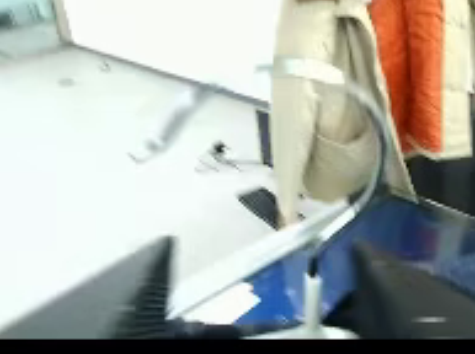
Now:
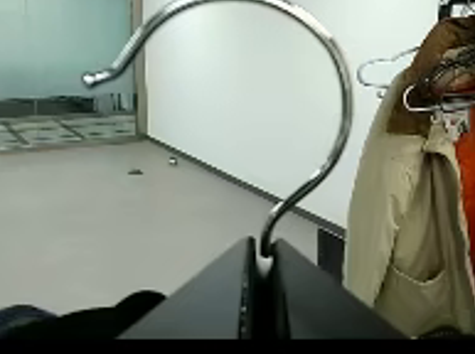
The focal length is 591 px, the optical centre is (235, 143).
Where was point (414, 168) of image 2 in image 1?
[328, 35]
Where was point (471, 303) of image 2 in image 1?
[395, 158]
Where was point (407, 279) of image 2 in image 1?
[333, 144]
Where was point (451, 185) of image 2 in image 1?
[367, 46]
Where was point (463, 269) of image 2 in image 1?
[386, 126]
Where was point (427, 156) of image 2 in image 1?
[340, 21]
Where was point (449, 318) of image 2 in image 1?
[376, 175]
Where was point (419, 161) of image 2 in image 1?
[333, 27]
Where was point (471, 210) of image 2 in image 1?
[389, 68]
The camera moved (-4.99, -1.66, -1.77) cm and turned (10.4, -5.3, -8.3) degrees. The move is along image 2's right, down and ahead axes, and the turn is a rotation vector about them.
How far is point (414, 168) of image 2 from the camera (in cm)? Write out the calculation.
In image 1: (328, 35)
Lens distortion: small
Without the rotation = (328, 35) rotated by (-10.4, 5.3, 8.3) degrees = (390, 161)
Shift in x = 390 − 414 = -24 px
Pixels from centre = 390 − 235 = 155 px
Depth = (focal length × move right − pixels from centre × move ahead) / shift = (591 × (-4.99) − 155 × (-1.77)) / (-24) = (-2949.09 − (-274.35)) / (-24) = -2674.74 / (-24) = 111.4 cm
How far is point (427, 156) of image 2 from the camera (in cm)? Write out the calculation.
In image 1: (340, 21)
Lens distortion: small
Without the rotation = (340, 21) rotated by (-10.4, 5.3, 8.3) degrees = (404, 149)
Shift in x = 404 − 427 = -23 px
Pixels from centre = 404 − 235 = 169 px
Depth = (focal length × move right − pixels from centre × move ahead) / shift = (591 × (-4.99) − 169 × (-1.77)) / (-23) = (-2949.09 − (-299.13)) / (-23) = -2649.96 / (-23) = 115.2 cm
